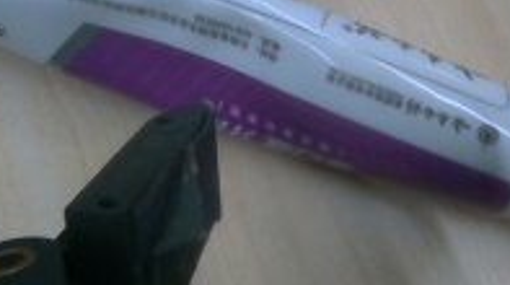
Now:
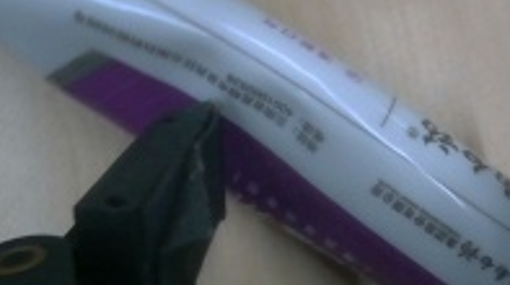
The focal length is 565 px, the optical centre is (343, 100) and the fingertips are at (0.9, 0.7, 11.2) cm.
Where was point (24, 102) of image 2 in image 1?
[28, 98]
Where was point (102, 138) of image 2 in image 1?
[97, 113]
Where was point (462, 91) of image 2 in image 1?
[388, 20]
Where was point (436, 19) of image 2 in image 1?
out of view
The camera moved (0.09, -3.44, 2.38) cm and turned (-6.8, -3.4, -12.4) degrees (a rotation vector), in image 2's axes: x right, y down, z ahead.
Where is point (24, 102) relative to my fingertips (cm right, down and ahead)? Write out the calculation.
In image 1: (28, 98)
Lens distortion: small
Without the rotation = (28, 98) rotated by (6.8, 3.4, 12.4) degrees = (81, -31)
Disparity in y = -31 - 102 = -133 px
Pixels from centre = -31 - 100 = -131 px
Depth = (focal length × move down - pixels from centre × move ahead) / disparity = (565 × (-3.44) - (-131) × 2.38) / (-133) = (-1943.6 - (-311.78)) / (-133) = -1631.82 / (-133) = 12.3 cm
Right of the camera = (x - centre x) × depth / focal length = (24 - 343) × 12.3 / 565 = -6.9 cm
Down from the camera = (y - centre y) × depth / focal length = (102 - 100) × 12.3 / 565 = 0.0 cm
From the fingertips = (right, down, depth) - fingertips = (-6.9, 0.0, 12.3) - (0.9, 0.7, 11.2) = (-7.8, -0.7, 1.1) cm
Would closing now pinch that exact spot? no
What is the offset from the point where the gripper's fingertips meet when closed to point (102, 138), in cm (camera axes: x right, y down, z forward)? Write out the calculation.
In image 1: (97, 113)
Lens distortion: small
Without the rotation = (97, 113) rotated by (6.8, 3.4, 12.4) degrees = (144, -2)
Disparity in y = -2 - 138 = -140 px
Pixels from centre = -2 - 100 = -102 px
Depth = (focal length × move down - pixels from centre × move ahead) / disparity = (565 × (-3.44) - (-102) × 2.38) / (-140) = (-1943.6 - (-242.76)) / (-140) = -1700.84 / (-140) = 12.1 cm
Right of the camera = (x - centre x) × depth / focal length = (102 - 343) × 12.1 / 565 = -5.2 cm
Down from the camera = (y - centre y) × depth / focal length = (138 - 100) × 12.1 / 565 = 0.8 cm
From the fingertips = (right, down, depth) - fingertips = (-5.2, 0.8, 12.1) - (0.9, 0.7, 11.2) = (-6.1, 0.1, 0.9) cm
Would closing now pinch that exact spot? no
